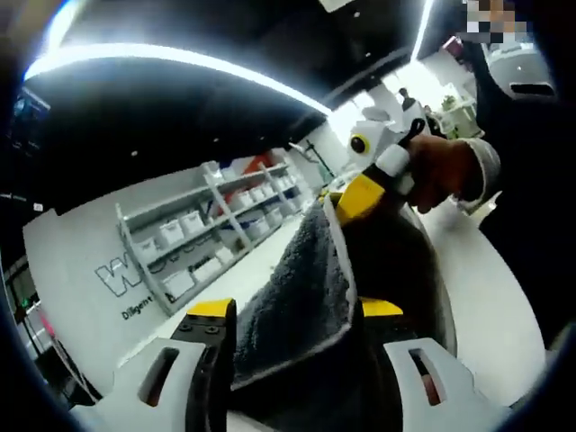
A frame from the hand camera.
What's the range from the camera to the surface at (x=207, y=121)? Roughly is fine. Say it as you would aloud.
Answer: Nine feet
Taking depth into account, what's the distance between the surface at (x=137, y=284) and the surface at (x=257, y=133)? Roughly is fine. Say it as you would aloud.
Answer: Thirteen feet
Compute the depth of the surface at (x=285, y=67) in camera coordinates. Roughly is fine. Say it as you would aloud.
Answer: Nine feet
depth from camera for the surface at (x=257, y=133)
Roughly is fine. Say it as you would aloud.
Answer: Fourteen feet
